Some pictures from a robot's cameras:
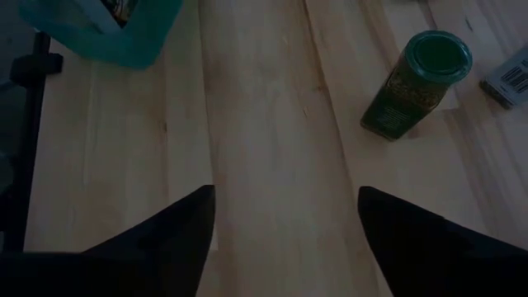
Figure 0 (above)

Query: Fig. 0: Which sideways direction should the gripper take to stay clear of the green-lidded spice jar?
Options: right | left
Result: left
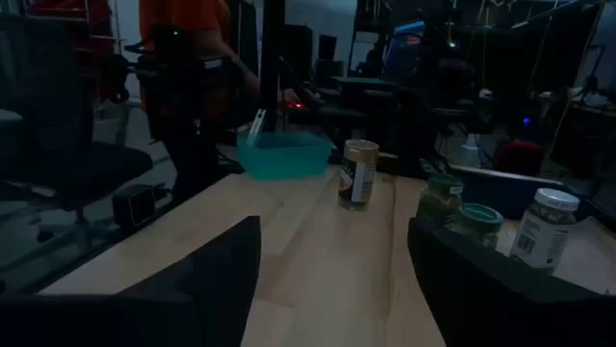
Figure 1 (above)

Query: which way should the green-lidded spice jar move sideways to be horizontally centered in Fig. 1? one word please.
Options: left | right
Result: left
